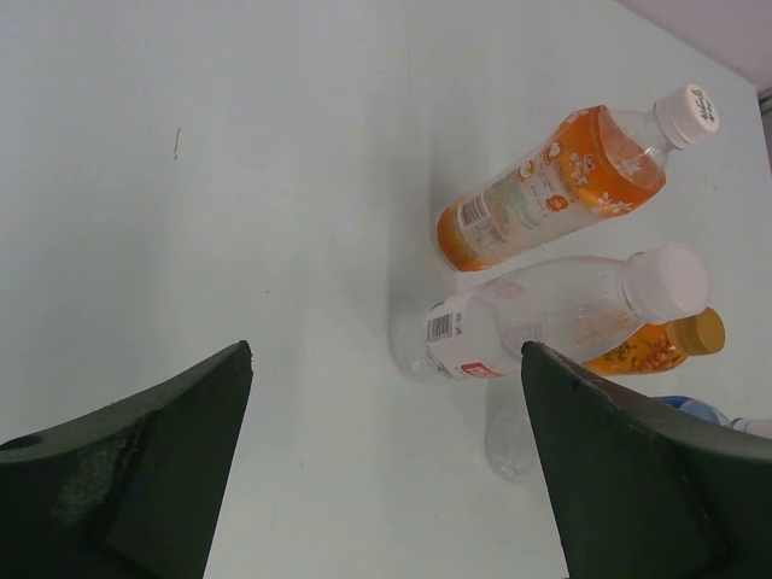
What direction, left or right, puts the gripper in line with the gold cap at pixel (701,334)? Right.
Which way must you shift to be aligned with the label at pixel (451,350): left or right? Right.
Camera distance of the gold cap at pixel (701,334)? 37.5cm.
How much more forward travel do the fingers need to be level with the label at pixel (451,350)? 8.3cm.
